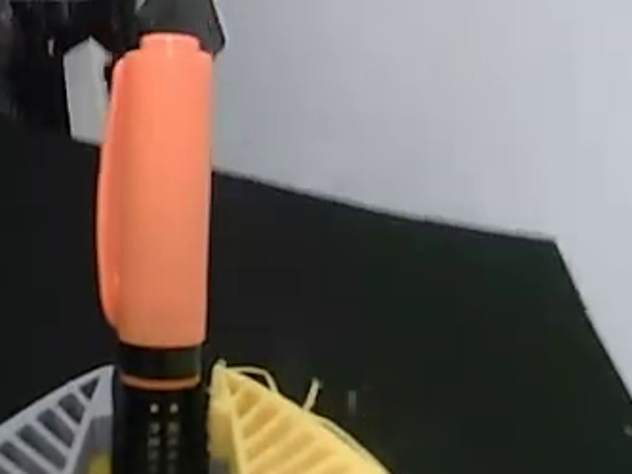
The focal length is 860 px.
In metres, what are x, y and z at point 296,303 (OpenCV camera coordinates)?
(-0.014, 0.045, 0.589)

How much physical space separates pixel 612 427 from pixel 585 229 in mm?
167

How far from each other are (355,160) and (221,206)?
0.460m

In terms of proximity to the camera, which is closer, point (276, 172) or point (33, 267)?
point (33, 267)

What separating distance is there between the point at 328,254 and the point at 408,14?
18.40 inches

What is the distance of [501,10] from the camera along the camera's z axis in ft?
2.957

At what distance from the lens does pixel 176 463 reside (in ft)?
0.407

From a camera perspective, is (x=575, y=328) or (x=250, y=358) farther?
(x=575, y=328)

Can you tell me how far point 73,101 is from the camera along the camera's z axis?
1404 millimetres

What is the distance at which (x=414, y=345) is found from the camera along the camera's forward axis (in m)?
0.638

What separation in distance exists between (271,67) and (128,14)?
19.37 inches

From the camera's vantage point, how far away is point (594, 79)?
804mm

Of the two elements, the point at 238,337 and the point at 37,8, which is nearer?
the point at 238,337

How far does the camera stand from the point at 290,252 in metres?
0.613

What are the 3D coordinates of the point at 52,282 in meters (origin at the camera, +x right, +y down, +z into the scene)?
(-0.149, 0.027, 0.478)

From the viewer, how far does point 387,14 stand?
3.388 feet

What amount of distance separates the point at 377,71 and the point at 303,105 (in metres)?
0.139

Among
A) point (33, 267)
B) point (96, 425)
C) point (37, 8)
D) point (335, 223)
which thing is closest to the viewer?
point (96, 425)

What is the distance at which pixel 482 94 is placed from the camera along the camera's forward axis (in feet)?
2.957

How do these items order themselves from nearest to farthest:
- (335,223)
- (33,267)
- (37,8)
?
(33,267) < (335,223) < (37,8)

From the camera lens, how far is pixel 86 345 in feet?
1.544

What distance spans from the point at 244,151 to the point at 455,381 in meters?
0.652

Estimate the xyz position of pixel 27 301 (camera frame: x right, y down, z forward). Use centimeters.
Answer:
(-15.7, 3.6, 46.2)
